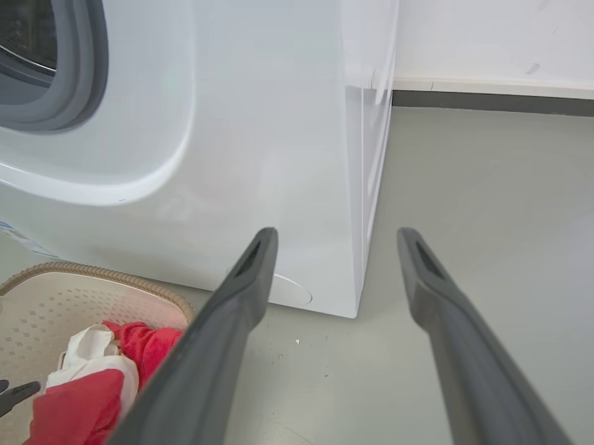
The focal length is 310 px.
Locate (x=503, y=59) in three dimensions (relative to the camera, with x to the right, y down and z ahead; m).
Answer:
(0.448, -0.357, 0.600)

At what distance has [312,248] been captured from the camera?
0.972ft

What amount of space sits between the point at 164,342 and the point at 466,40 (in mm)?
786

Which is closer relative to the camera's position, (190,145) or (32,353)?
(190,145)

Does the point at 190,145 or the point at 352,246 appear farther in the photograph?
the point at 352,246

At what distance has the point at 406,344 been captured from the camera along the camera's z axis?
413mm

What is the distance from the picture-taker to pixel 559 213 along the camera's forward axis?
1.596 feet

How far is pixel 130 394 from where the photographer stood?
1.205 ft

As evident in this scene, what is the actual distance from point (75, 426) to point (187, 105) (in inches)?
13.93

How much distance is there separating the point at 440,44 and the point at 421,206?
37.6cm

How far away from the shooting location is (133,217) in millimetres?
344

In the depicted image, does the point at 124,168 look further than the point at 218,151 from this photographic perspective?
Yes

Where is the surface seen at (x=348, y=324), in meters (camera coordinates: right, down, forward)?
(0.076, 0.153, 0.447)

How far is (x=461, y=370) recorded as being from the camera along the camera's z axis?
6.3 centimetres

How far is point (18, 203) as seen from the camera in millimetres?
414

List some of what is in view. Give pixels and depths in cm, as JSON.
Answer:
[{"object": "dark skirting strip", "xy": [544, 105], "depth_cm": 63.3}, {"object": "porthole", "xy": [80, 81], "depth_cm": 23.1}]

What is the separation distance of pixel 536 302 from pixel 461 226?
16.6cm

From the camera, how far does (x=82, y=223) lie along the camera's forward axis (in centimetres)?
40.3
